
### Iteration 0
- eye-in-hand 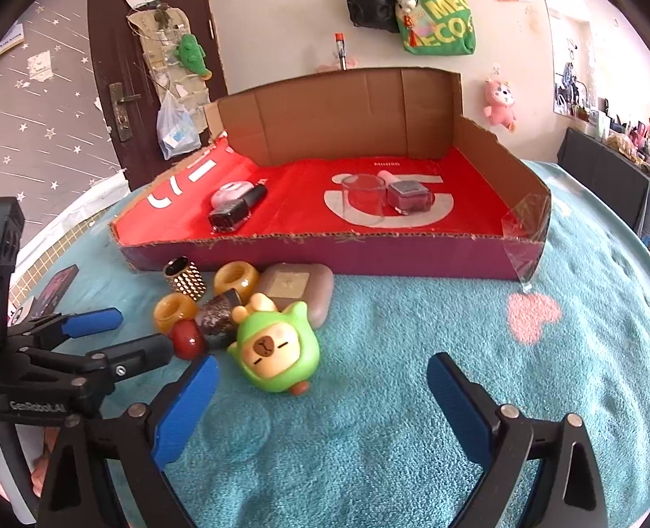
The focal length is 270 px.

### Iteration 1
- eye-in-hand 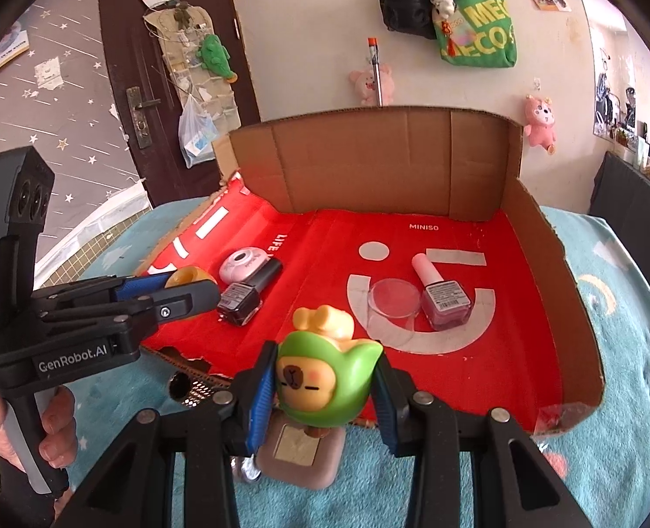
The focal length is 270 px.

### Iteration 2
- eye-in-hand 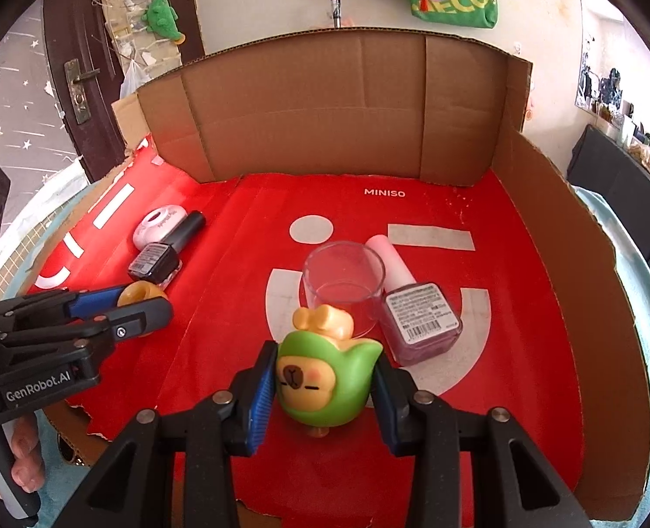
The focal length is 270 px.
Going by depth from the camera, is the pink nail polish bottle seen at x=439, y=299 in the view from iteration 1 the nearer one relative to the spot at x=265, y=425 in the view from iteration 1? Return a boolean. false
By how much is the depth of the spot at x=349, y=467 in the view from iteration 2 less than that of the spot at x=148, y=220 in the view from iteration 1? 421 millimetres
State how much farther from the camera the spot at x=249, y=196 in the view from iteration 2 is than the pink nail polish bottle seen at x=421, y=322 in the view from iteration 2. approximately 113 millimetres
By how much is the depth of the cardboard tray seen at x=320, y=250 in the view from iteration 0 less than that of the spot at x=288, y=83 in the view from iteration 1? 981 millimetres
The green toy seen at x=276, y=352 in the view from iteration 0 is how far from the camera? approximately 111 millimetres
